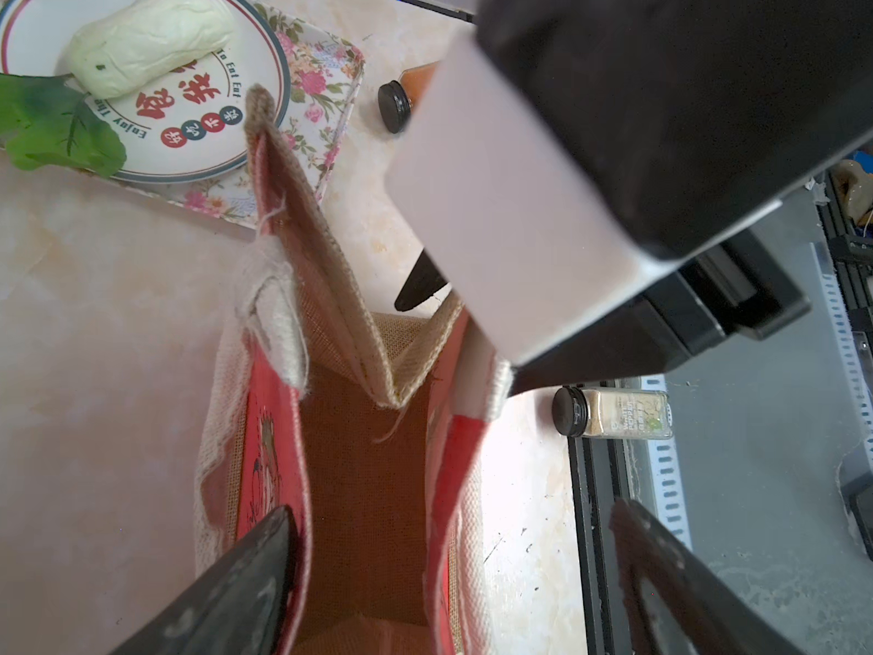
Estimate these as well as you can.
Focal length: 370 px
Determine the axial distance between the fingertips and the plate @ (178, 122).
28.3 centimeters.
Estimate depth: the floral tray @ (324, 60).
37.3 centimeters.
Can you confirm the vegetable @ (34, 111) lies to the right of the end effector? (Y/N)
N.
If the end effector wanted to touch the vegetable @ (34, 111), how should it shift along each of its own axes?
28.7 centimeters to the left, 9.1 centimeters up, 22.4 centimeters forward.
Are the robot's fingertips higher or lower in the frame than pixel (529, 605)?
Higher.
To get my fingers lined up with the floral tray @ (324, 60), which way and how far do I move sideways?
12.8 centimeters to the left.
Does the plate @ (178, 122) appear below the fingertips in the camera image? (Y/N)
N.
